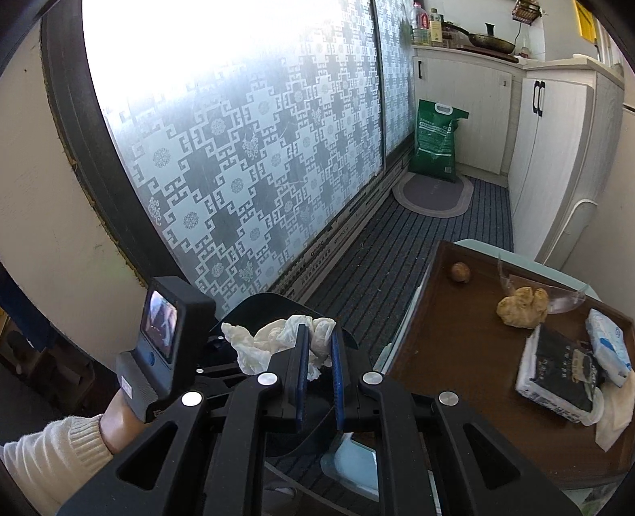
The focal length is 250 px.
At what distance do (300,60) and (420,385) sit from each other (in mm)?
598

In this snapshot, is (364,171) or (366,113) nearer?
(366,113)

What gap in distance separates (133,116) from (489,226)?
3.837ft

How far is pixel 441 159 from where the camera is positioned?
1093 millimetres

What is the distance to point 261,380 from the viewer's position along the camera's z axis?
0.08m

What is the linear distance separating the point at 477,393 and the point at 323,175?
2.041 ft

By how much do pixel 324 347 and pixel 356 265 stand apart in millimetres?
700

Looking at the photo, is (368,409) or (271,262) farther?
(271,262)

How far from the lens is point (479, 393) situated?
0.12 metres

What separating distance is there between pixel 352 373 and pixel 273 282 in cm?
54.1

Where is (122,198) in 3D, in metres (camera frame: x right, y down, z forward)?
(-0.252, -0.080, 0.243)

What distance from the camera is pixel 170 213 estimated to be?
0.33 meters

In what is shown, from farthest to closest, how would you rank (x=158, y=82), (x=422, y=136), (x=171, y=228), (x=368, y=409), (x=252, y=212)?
(x=422, y=136) > (x=252, y=212) > (x=171, y=228) > (x=158, y=82) > (x=368, y=409)

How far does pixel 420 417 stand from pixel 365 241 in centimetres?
84.8

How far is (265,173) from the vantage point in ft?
1.55

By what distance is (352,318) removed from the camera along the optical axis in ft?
2.20

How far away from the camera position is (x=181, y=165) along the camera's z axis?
31.6cm

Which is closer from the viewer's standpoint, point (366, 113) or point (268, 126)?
point (268, 126)

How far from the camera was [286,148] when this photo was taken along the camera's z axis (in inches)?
19.53

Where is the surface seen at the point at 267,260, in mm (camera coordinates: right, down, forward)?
(-116, 6, 568)

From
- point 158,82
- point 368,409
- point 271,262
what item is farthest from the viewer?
point 271,262

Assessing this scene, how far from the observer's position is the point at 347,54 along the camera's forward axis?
0.54 meters

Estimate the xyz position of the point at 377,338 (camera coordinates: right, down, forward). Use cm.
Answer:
(15.8, 21.0, 61.7)
